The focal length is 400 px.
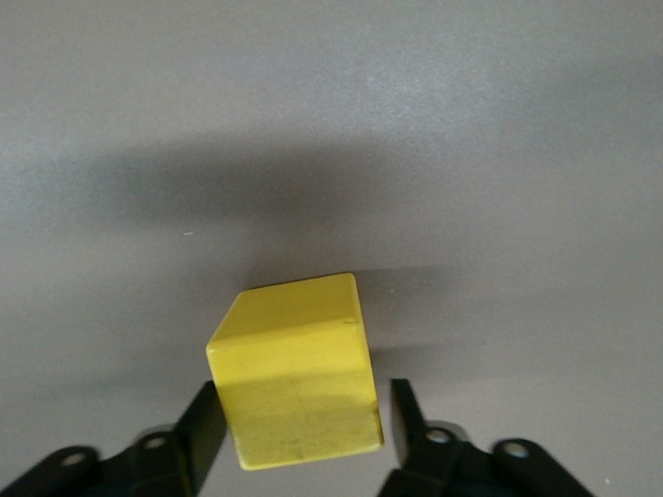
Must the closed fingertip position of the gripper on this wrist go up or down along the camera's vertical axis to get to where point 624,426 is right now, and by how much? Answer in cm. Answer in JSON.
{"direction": "down", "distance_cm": 2.1}

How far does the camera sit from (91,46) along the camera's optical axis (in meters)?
0.141

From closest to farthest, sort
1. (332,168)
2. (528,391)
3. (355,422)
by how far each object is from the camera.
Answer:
(355,422), (332,168), (528,391)

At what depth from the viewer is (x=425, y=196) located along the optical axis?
0.510 ft

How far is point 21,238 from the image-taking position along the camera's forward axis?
0.160 metres

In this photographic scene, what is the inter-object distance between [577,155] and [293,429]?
0.143 metres

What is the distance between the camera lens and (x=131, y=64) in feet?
0.469

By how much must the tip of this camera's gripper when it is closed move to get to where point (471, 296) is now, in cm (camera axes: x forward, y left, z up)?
(0.3, -6.8, 4.0)

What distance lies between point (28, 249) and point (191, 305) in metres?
0.069

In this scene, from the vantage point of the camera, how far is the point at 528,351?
17.3cm

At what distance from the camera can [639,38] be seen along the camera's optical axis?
0.461ft

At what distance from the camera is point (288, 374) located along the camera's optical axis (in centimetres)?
12.2

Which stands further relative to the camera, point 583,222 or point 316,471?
point 316,471

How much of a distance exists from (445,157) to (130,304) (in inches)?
5.57

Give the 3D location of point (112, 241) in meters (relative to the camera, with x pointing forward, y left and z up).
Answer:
(0.160, 0.089, 0.003)

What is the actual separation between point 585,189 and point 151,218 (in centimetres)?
17.0

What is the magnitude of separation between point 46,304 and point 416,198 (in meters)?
0.160

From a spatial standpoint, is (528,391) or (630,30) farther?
(528,391)

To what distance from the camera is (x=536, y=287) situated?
16.5 cm

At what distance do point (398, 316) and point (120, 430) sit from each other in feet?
0.454

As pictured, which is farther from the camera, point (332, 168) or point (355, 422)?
point (332, 168)

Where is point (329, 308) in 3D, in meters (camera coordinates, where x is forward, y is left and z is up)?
(0.131, 0.001, -0.019)

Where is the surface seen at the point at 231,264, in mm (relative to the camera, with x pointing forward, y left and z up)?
(163, 42, -6)

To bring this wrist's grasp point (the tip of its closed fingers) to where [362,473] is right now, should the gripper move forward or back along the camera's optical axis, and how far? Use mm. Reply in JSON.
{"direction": "forward", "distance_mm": 26}

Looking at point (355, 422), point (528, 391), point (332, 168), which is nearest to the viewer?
point (355, 422)

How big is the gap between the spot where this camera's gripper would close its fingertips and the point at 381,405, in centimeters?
3.8

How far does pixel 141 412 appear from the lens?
0.595 feet
